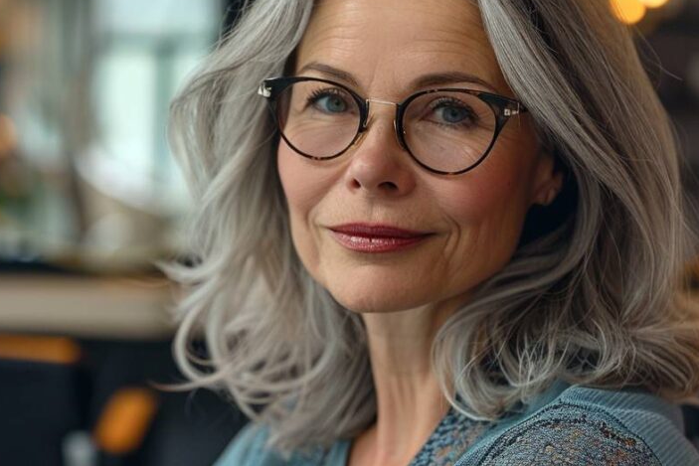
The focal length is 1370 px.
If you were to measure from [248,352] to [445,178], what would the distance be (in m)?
0.45

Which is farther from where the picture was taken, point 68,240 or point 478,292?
point 68,240

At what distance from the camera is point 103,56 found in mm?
3908

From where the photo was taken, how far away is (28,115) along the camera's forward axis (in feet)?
12.9

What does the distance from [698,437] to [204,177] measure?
1.52m

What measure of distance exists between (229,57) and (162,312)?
2.09 m

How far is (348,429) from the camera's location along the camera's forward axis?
1.47 metres

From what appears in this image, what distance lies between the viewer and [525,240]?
137 centimetres

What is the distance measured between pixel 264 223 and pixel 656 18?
2595mm

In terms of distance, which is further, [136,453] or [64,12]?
[64,12]

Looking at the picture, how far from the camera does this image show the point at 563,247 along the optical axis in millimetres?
1326

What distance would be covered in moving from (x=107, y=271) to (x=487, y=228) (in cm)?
279

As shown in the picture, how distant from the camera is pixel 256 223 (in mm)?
1500

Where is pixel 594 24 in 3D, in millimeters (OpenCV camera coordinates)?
(218, -186, 1225)

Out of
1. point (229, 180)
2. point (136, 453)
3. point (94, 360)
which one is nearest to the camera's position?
point (229, 180)

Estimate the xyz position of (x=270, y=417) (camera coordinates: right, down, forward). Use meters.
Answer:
(-0.09, 0.20, 1.50)

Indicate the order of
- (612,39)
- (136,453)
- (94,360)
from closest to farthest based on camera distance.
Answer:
1. (612,39)
2. (136,453)
3. (94,360)

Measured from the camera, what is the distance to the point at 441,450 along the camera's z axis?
1.26m

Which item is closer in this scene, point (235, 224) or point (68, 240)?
point (235, 224)

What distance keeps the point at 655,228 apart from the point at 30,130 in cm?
295

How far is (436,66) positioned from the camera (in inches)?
48.0

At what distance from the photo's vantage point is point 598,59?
48.0 inches

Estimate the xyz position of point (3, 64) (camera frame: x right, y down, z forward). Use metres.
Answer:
(-1.02, -0.50, 3.95)
